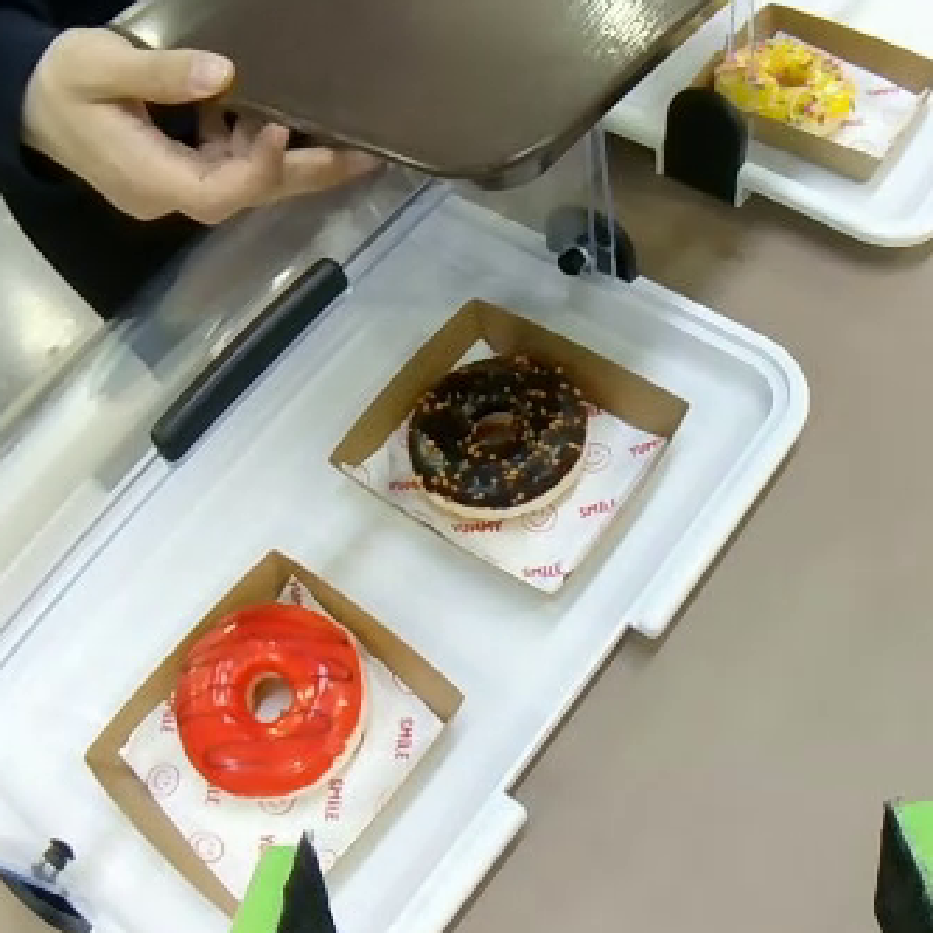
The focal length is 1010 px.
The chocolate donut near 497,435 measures 9.0 cm across.
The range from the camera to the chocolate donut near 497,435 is 51.8 cm.
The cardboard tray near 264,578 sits 48.4 cm from the camera.
